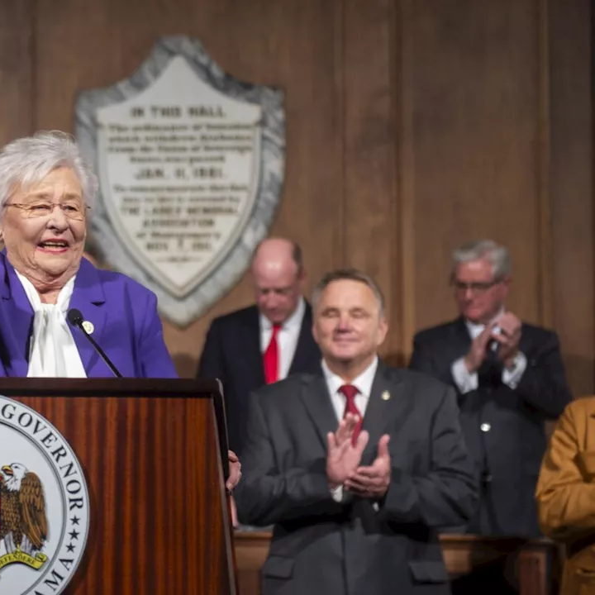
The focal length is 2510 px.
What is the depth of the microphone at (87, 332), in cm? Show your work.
Opposite edges: (66, 312), (122, 376)
Actual span across the view ≈ 15.9 cm
Apparent span = √((122 − 66)² + (376 − 312)²) = 85 px
Distance from the camera = focal length × actual span ÷ apparent span = 2510 × 15.9 ÷ 85 = 469.5 cm
